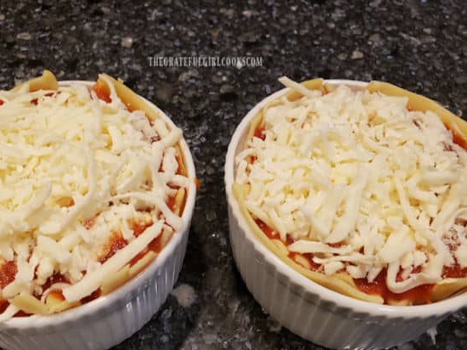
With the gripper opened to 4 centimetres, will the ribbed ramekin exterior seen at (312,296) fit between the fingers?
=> no
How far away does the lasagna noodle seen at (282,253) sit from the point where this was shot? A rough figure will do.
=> 32 centimetres
